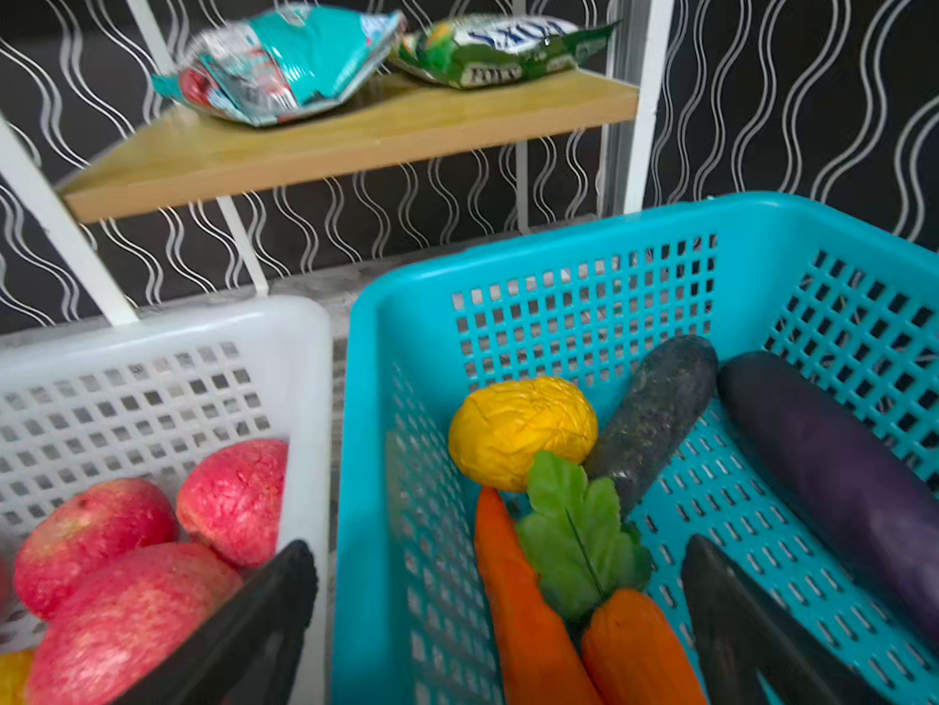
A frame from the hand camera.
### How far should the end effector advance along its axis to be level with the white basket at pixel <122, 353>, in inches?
4 inches

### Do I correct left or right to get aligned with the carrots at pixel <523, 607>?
Right

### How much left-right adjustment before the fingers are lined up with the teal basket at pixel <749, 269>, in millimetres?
Right: 160 millimetres

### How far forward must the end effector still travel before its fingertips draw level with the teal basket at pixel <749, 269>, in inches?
7 inches

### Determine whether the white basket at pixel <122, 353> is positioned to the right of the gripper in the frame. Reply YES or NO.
NO

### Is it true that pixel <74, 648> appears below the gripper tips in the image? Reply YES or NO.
YES

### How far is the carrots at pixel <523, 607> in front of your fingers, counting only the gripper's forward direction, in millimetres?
36 millimetres

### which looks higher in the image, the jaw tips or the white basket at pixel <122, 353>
The white basket at pixel <122, 353>

